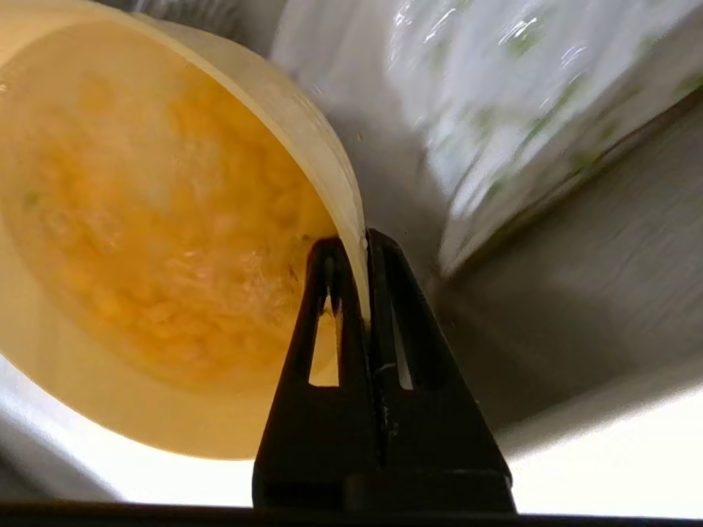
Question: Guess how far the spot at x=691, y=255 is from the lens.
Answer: That's 36.9 centimetres.

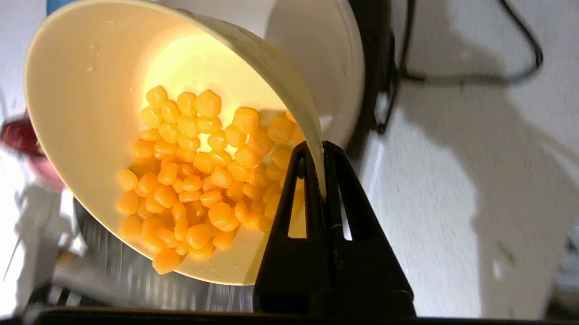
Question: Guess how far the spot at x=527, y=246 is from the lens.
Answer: That's 32.9 centimetres.

